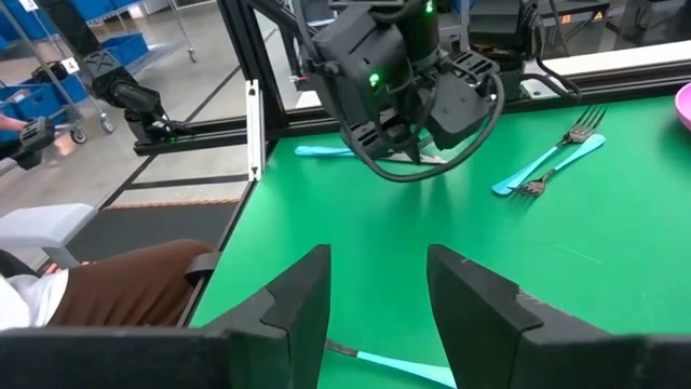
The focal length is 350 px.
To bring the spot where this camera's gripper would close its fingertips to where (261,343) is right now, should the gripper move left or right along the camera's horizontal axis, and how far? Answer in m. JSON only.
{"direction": "left", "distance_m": 0.021}

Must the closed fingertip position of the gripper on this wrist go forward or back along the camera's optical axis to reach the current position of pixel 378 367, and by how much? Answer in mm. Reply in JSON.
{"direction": "forward", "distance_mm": 161}

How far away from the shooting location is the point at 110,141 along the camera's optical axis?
286.0 cm

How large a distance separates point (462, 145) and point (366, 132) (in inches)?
7.18

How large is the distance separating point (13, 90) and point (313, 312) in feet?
12.113

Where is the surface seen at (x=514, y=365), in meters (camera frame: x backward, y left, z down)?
(-0.060, -0.029, 0.030)

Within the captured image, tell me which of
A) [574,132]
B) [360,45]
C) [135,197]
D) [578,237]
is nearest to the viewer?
[360,45]

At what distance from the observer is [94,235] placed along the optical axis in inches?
73.72

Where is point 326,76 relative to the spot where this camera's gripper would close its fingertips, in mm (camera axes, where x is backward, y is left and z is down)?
(-158, 26, -110)

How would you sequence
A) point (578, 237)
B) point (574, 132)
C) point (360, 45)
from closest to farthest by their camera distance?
1. point (360, 45)
2. point (578, 237)
3. point (574, 132)

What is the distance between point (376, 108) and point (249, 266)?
216mm

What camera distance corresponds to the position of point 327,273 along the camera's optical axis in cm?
9.0

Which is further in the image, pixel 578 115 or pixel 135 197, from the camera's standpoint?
pixel 135 197

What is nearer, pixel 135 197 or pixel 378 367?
pixel 378 367

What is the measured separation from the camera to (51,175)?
2.554 m

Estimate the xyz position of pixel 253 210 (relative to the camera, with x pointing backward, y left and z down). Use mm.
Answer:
(-454, 121, 18)

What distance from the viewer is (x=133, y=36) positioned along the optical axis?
3649 millimetres

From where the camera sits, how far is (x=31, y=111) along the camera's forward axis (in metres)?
2.567

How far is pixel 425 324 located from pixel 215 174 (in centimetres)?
205.1

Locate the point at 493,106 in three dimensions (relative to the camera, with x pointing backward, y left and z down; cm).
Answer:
(-32.7, -13.8, -8.4)

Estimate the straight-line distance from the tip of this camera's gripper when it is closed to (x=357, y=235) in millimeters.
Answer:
278

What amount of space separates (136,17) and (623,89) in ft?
21.282

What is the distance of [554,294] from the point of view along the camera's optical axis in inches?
11.48

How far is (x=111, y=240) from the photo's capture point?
71.22 inches

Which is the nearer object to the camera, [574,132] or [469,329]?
[469,329]

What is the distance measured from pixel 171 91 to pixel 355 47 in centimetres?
374.8

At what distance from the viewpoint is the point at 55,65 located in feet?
8.952
